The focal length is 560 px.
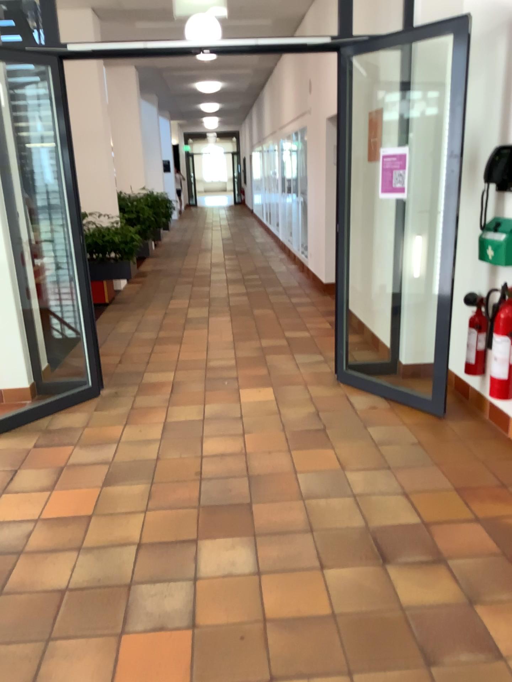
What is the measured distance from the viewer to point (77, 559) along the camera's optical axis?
2.39 m

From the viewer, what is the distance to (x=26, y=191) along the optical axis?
412 cm

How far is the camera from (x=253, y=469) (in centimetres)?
308

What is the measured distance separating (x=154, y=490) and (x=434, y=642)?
152 cm

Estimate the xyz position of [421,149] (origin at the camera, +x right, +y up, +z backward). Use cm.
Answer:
(116, 128, -390)

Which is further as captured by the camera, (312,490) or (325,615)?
(312,490)

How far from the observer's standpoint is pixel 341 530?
99.8 inches

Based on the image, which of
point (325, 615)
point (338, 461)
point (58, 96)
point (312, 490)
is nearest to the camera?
point (325, 615)

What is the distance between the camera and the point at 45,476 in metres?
3.07

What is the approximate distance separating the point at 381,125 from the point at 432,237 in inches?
39.0

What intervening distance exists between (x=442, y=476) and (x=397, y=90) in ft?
8.91

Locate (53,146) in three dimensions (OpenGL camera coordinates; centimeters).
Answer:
(-131, 122, -364)

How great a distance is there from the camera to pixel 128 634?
1990 mm

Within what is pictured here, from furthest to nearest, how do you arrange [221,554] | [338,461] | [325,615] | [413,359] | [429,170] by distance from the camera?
[413,359] → [429,170] → [338,461] → [221,554] → [325,615]

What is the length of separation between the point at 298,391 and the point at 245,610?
219 cm

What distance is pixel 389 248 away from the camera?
441cm

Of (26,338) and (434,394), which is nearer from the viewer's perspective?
(434,394)

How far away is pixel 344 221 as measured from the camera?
3953mm

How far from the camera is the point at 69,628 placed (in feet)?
6.63

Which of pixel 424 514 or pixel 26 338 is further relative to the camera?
pixel 26 338

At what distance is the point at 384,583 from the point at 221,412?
1840 millimetres

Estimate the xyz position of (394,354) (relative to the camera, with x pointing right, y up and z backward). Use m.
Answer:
(1.09, -0.16, -4.38)

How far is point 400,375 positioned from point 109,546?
2.61 m
